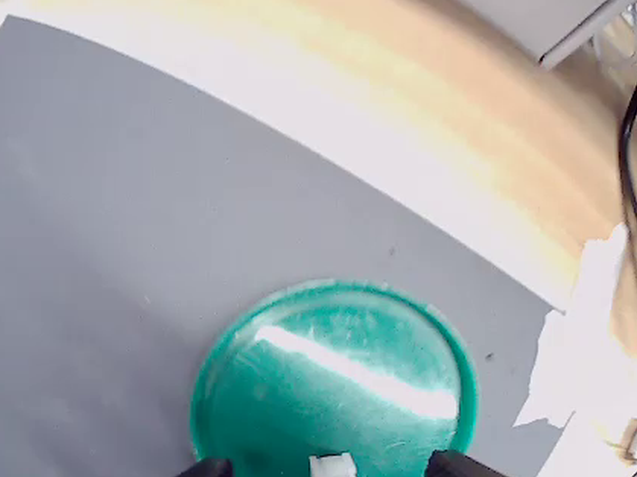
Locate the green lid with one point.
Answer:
[321, 375]

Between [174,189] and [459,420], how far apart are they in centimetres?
11.1

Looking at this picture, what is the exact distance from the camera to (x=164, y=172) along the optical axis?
0.119 meters

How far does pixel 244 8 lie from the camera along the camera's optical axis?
130 millimetres

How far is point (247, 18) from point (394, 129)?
6.5 cm

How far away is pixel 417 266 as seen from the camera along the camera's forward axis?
12.5cm

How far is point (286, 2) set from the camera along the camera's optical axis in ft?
0.433

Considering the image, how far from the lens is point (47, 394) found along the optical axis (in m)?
0.102

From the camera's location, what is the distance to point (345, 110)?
0.422 feet

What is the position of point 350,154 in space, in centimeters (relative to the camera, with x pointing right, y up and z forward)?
(0.9, 2.5, 12.7)

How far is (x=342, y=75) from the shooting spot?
0.130 meters

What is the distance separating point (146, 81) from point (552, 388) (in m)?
0.180

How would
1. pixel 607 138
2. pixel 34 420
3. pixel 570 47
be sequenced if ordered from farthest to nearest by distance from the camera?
pixel 607 138 → pixel 570 47 → pixel 34 420

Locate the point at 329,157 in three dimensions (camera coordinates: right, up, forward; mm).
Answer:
(3, 24, 126)

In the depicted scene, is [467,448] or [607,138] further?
[607,138]

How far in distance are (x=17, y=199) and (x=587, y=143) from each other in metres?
0.228

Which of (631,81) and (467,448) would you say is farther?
(631,81)

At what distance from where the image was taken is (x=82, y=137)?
0.382 feet
